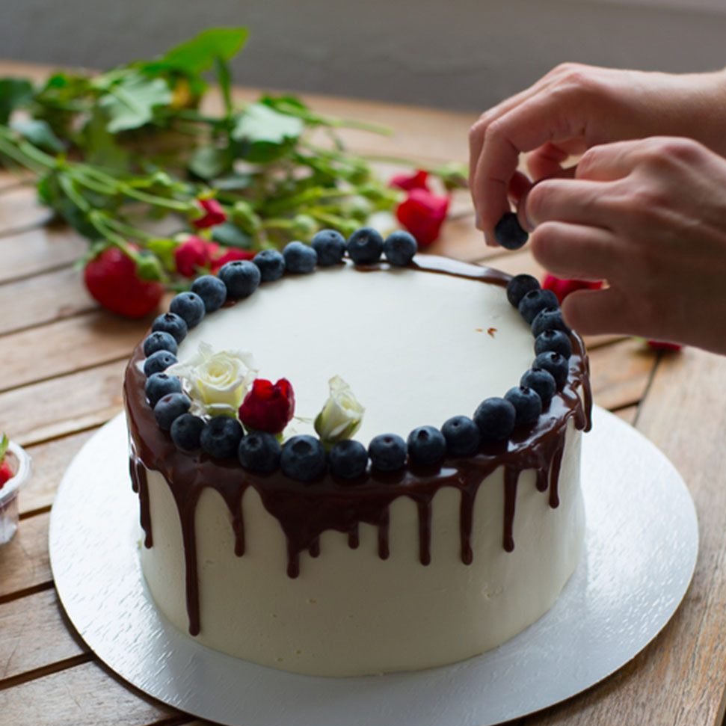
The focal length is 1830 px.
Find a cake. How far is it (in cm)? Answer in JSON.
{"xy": [372, 516], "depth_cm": 65.6}
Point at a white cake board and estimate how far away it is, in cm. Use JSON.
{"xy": [417, 700], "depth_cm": 68.1}
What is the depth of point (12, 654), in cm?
70.3
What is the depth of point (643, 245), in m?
0.631
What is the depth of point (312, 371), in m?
0.711
